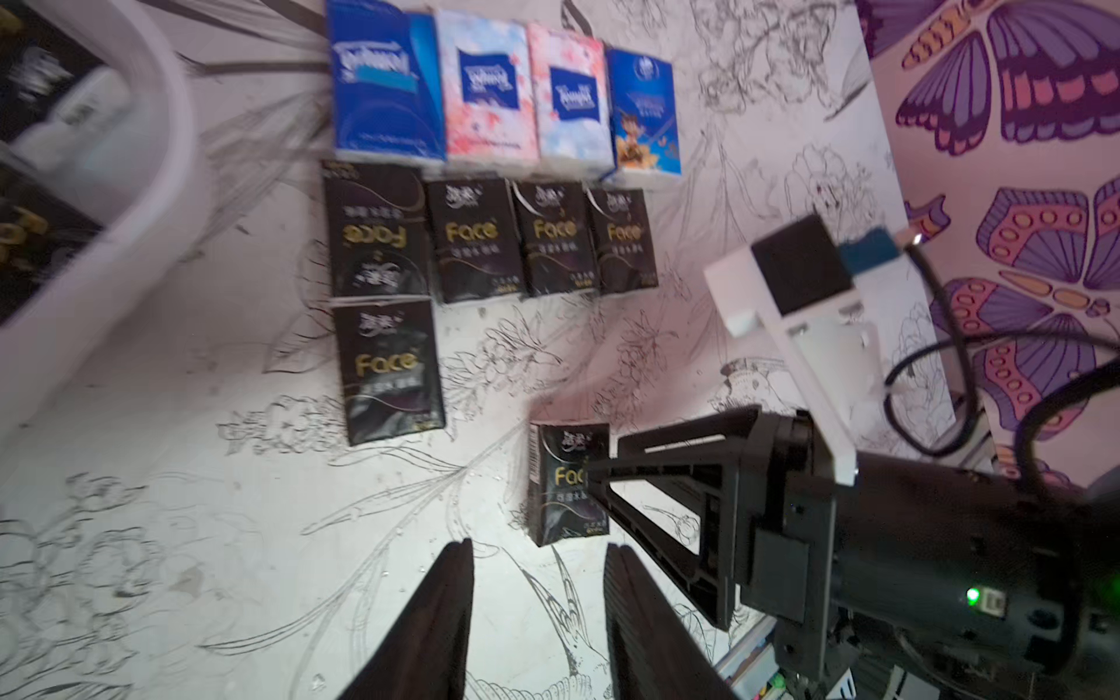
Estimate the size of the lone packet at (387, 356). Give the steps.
Physical size: about 6.0 cm
Opposite edges: (382, 305), (397, 436)
Apparent size = sqrt((397 - 382)^2 + (436 - 305)^2) = 132 px
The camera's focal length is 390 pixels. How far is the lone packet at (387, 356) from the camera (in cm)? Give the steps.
Depth = focal length * physical size / apparent size = 390 * 6.0 / 132 = 17.7 cm
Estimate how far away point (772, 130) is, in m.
0.34
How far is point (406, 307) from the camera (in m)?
0.19
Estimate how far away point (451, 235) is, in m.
0.20
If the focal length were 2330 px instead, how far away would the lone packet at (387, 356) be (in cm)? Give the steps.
Depth = focal length * physical size / apparent size = 2330 * 6.0 / 132 = 105.9 cm
